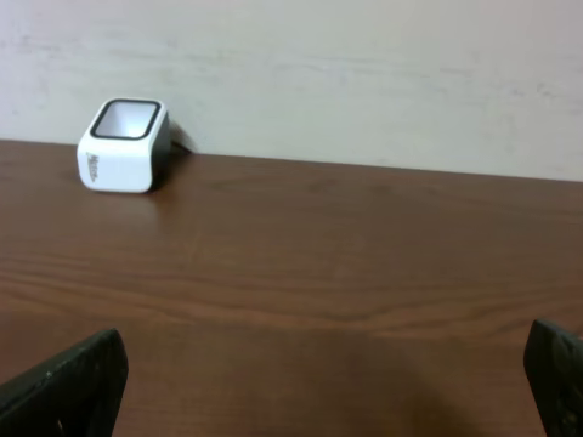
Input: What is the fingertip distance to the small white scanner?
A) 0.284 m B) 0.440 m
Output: B
